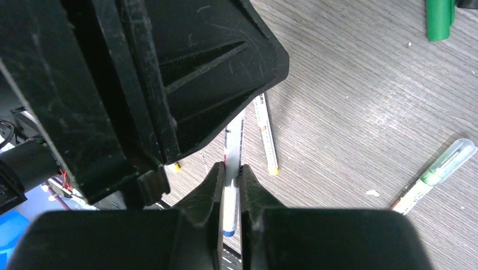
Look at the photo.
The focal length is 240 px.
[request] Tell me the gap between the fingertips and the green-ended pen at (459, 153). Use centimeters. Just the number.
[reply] 17.2
